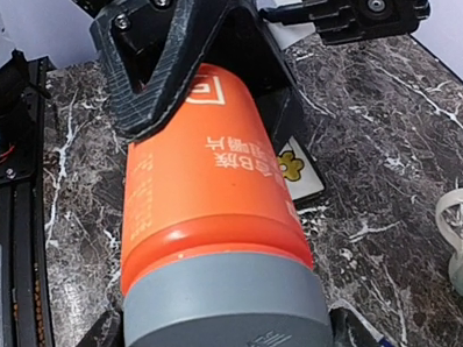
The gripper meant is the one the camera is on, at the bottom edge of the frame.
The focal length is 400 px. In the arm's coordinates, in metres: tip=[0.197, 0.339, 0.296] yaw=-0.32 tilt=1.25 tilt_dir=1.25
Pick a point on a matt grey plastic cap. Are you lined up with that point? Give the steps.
Matt grey plastic cap: at (225, 323)
Going straight down, the gripper lands at: (226, 331)
Gap right in the picture ≈ 0.000 m
Gap up in the picture ≈ -0.005 m, ignoring height (the point only appears above the landing spot because of the viewpoint)
Picture right, in the arm's axes = (cos(yaw), sin(yaw)) = (cos(-0.32), sin(-0.32)) = (0.949, -0.315)
Picture up, in the arm's axes = (-sin(yaw), cos(yaw)) = (0.315, 0.949)
Move = gap right × picture right + gap up × picture up = 0.000 × (0.949, -0.315) + (-0.005) × (0.315, 0.949) = (-0.002, -0.005) m
Goal = tip + move = (0.197, 0.339) + (-0.002, -0.005) = (0.195, 0.334) m
Length of the move = √((-0.002)² + (-0.005)²) = 0.005 m
Lined up (within 0.02 m)? 0.005 < 0.02, so yes
